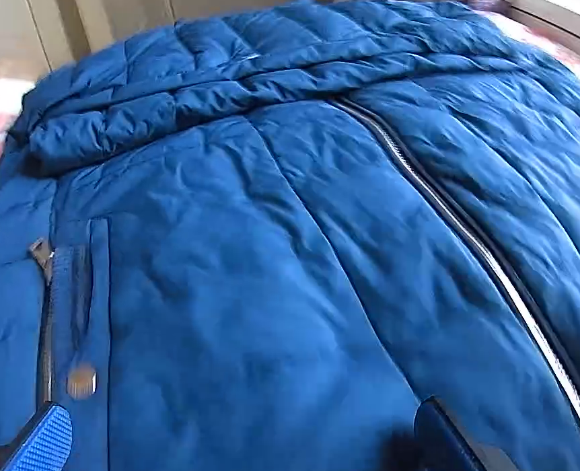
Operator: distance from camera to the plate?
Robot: I can't find the plate in this picture.
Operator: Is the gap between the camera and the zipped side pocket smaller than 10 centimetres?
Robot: no
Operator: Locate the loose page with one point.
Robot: No loose page in view, so I can't say.
